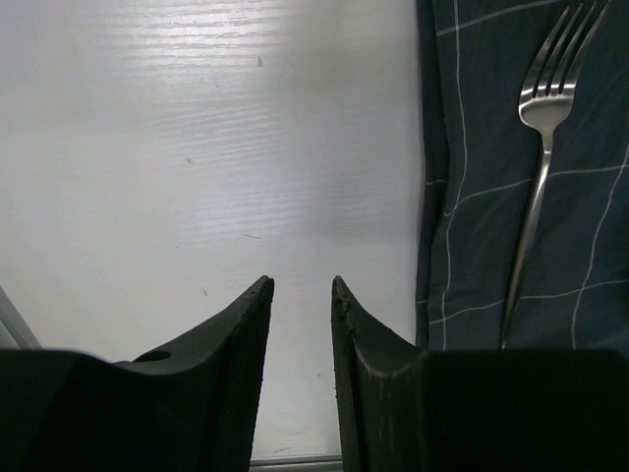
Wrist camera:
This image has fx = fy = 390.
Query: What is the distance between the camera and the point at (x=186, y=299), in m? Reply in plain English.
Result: It's roughly 0.262 metres from the lens.
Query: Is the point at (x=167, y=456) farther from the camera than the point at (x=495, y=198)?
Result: Nope.
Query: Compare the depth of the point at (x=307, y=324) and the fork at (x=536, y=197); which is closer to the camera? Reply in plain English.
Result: The fork at (x=536, y=197), it seems.
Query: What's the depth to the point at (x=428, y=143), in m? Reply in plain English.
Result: Close to 0.198 metres.
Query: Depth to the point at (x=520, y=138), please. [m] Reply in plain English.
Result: 0.198 metres or so.
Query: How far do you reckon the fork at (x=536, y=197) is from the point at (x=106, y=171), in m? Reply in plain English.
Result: Just about 0.240 metres.
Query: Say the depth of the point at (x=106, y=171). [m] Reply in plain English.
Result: 0.213 metres, roughly.
